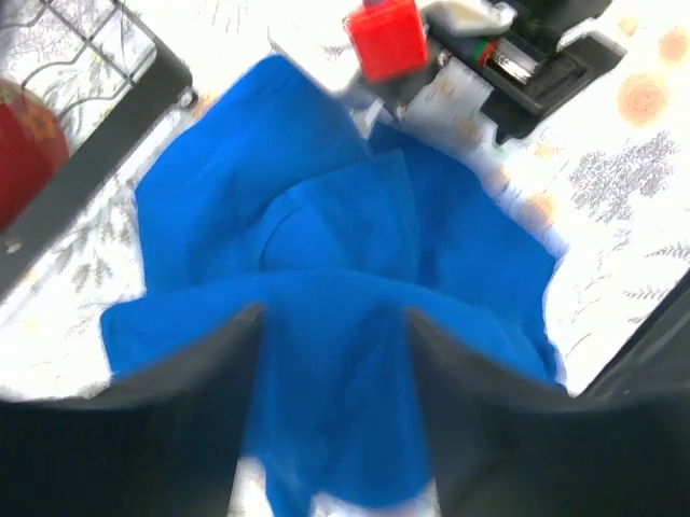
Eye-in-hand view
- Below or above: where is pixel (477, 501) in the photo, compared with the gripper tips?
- Below.
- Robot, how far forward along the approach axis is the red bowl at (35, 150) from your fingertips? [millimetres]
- Approx. 137 mm.
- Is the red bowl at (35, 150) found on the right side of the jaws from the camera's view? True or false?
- False.
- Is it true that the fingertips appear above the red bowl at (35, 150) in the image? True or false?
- False.
